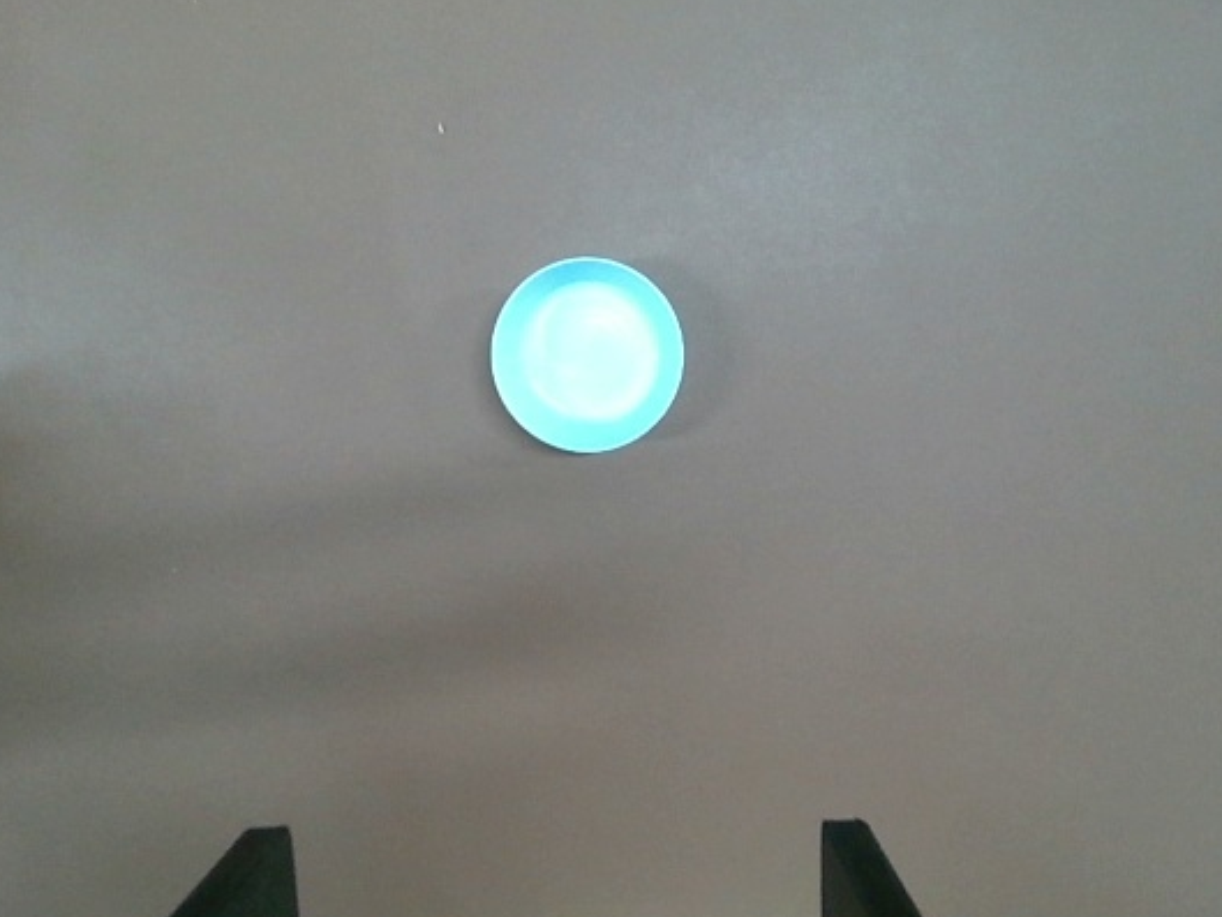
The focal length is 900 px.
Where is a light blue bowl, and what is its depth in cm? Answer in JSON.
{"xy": [590, 340], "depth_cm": 58.2}
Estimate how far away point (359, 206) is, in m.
0.580
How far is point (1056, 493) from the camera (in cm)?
60.6
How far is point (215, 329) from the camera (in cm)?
60.0
